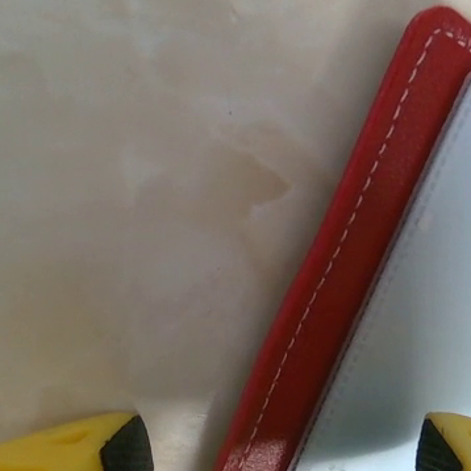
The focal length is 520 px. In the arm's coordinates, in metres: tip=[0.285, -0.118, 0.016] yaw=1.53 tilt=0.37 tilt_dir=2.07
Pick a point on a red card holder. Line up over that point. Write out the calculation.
Red card holder: pixel (444, 48)
Spot straight below the gripper: (276, 428)
Gap right in the picture ≈ 0.028 m
Gap up in the picture ≈ 0.067 m
Picture right, in the arm's axes = (cos(yaw), sin(yaw)) = (cos(1.53), sin(1.53)) = (0.041, 0.999)
Picture up, in the arm's axes = (-sin(yaw), cos(yaw)) = (-0.999, 0.041)
Move = gap right × picture right + gap up × picture up = 0.028 × (0.041, 0.999) + 0.067 × (-0.999, 0.041) = (-0.066, 0.031) m
New position = tip + move = (0.285, -0.118) + (-0.066, 0.031) = (0.219, -0.087) m
Distance to move = √((-0.066)² + 0.031²) = 0.073 m
Already lined up (within 0.02 m)? 0.073 ≥ 0.02, so no
